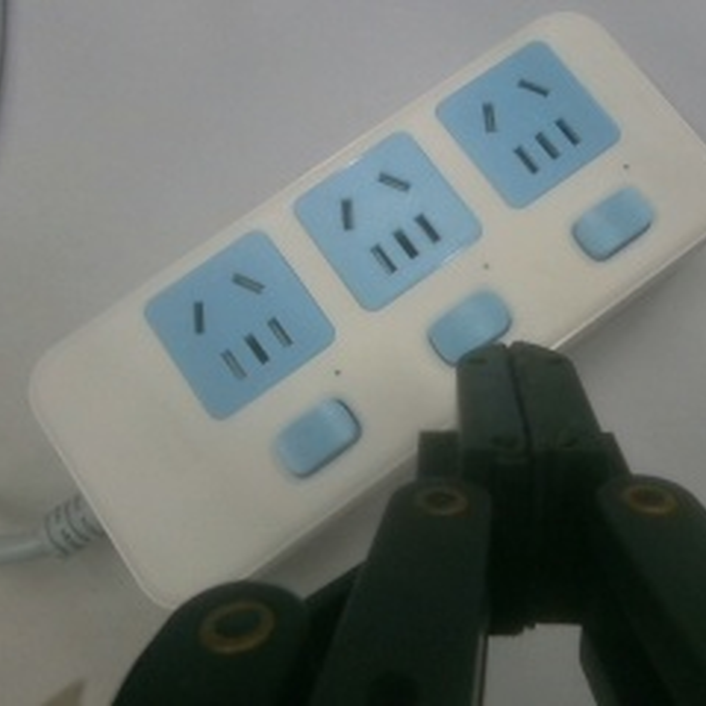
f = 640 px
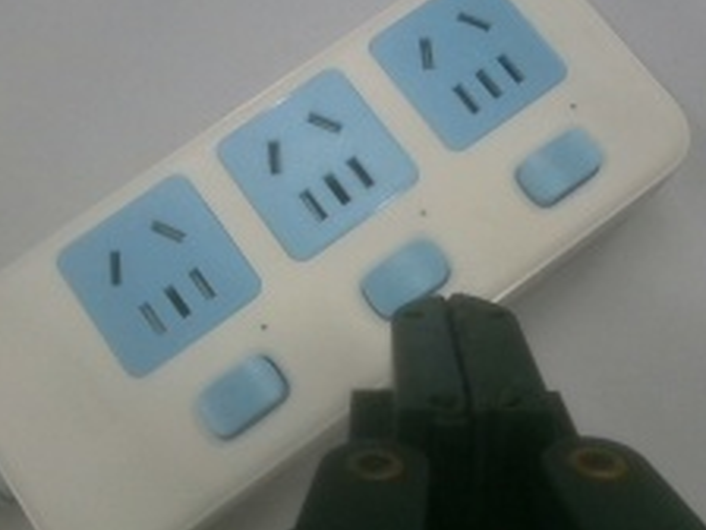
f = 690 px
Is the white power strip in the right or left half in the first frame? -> left
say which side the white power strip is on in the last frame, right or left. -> left
